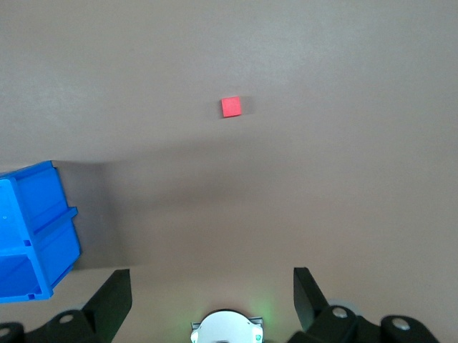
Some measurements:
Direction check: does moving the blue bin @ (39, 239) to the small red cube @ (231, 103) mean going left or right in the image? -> Right.
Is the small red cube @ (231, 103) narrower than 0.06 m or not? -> Yes.
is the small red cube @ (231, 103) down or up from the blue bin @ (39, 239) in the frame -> Up.
